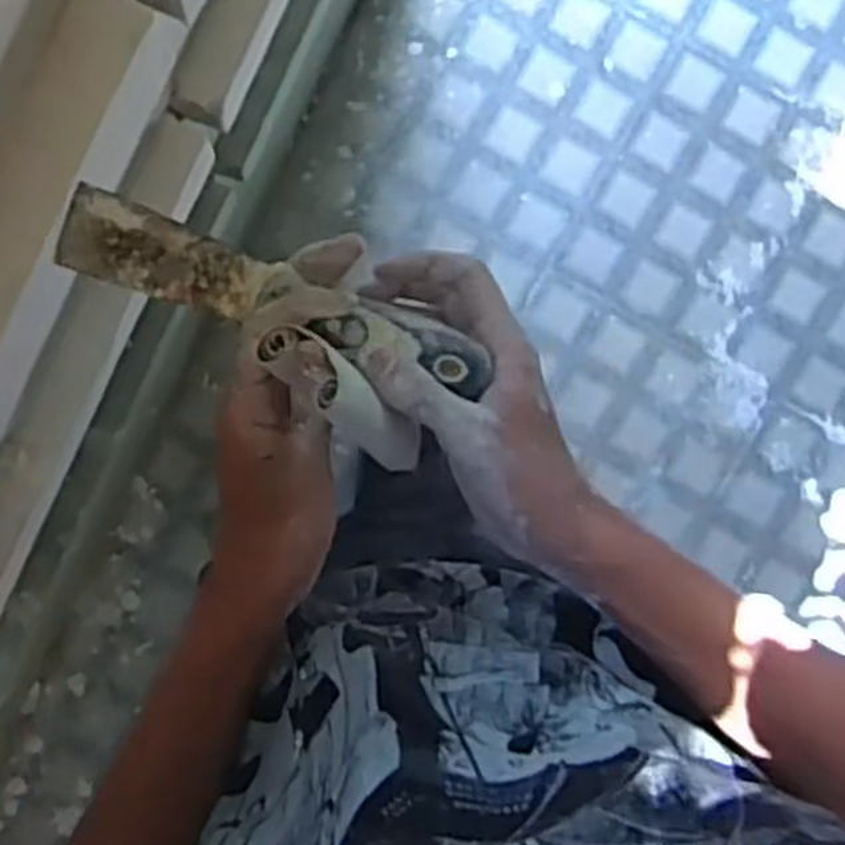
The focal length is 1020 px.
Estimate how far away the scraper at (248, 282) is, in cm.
44.1
